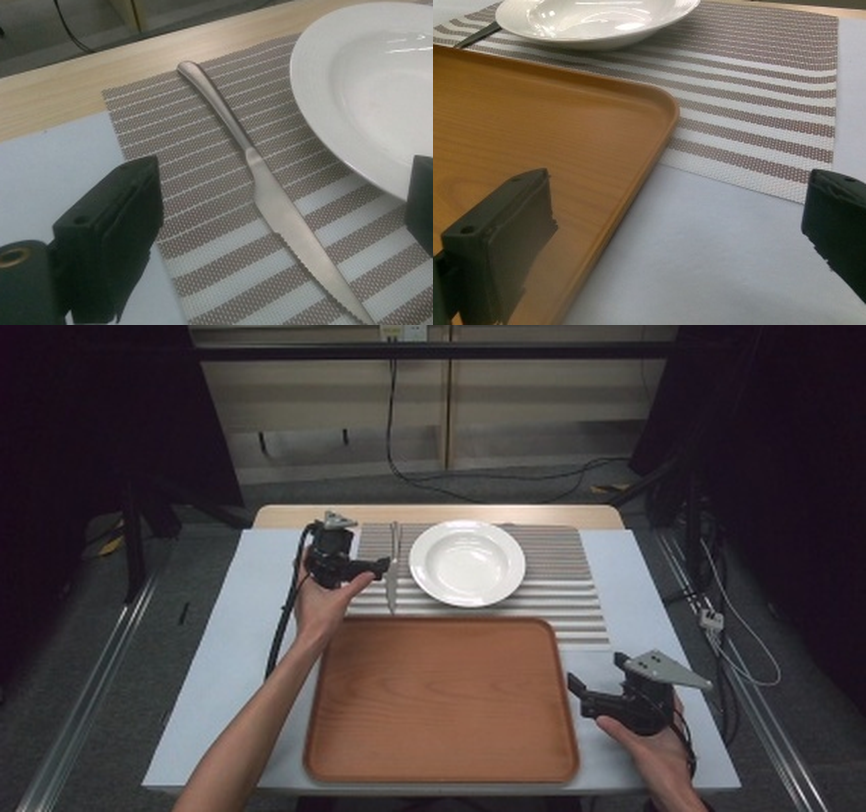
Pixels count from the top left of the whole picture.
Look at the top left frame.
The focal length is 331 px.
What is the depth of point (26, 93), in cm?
28.0
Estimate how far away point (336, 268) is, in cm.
18.2
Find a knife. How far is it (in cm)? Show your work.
Position in the image: (272, 199)
Opposite edges: (259, 210), (284, 193)
Size in pixels = √((284 − 259)² + (210 − 193)²) = 30 px
Physical size ≈ 2.0 cm
Distance = focal length × physical size / size in pixels = 331 × 2.0 / 30 = 22.1 cm
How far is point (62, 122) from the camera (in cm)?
26.3
